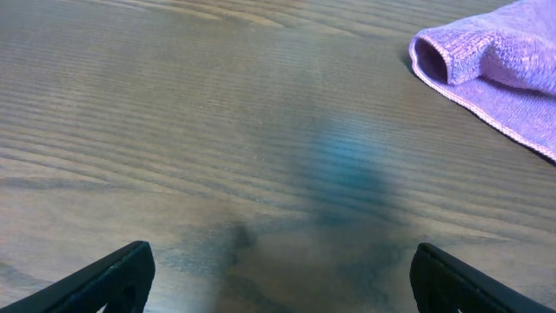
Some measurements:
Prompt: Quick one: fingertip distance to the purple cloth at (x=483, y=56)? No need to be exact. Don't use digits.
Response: two hundred thirty-seven millimetres

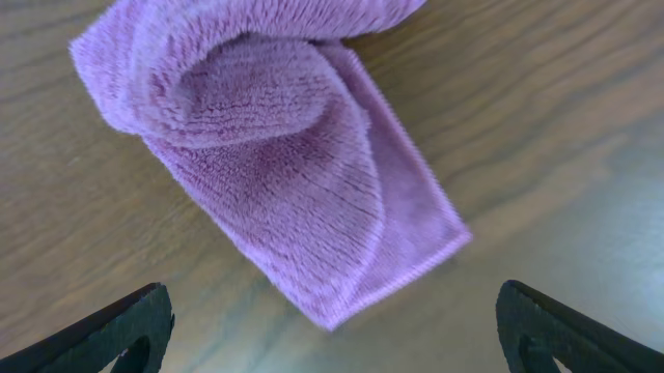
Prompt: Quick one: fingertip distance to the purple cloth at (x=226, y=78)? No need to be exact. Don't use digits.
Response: one hundred six millimetres

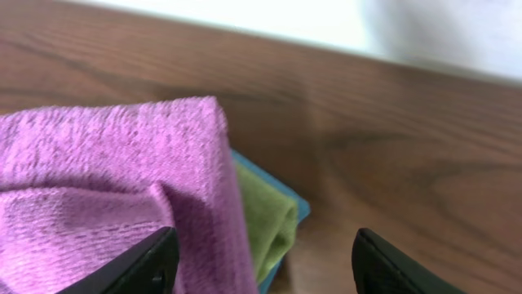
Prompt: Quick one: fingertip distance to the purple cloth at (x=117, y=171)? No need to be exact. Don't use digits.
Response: seventy-nine millimetres

